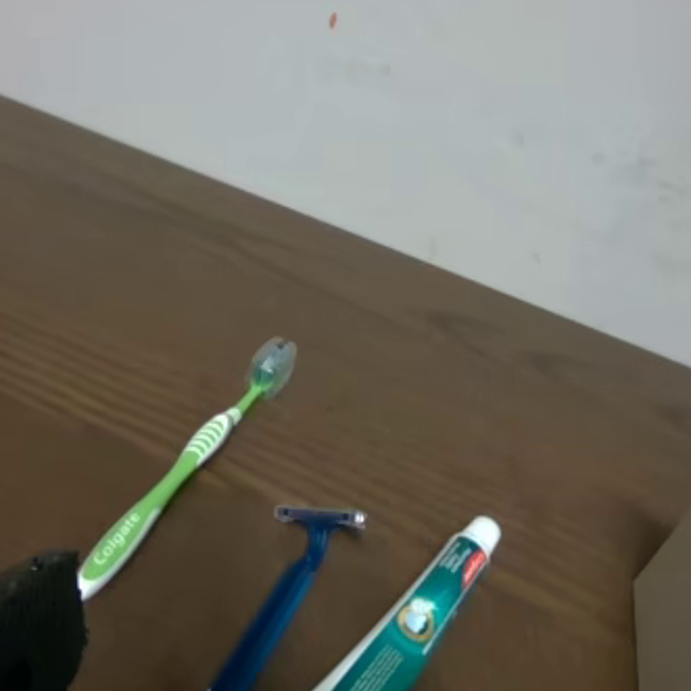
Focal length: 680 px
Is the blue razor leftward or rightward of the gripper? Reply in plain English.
The side of the gripper that the blue razor is on is the left.

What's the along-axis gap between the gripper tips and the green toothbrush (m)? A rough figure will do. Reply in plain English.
Measured along the approach axis, the fingertips are short of the green toothbrush by 0.28 metres.

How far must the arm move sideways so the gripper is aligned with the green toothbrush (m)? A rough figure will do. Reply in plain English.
The off-center distance of the green toothbrush from the gripper centerline is 0.07 metres to the left.

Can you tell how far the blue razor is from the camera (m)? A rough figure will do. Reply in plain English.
The depth of the blue razor is 0.24 metres.

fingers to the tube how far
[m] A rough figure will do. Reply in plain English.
Distance from the fingertips to the tube: 0.20 metres.

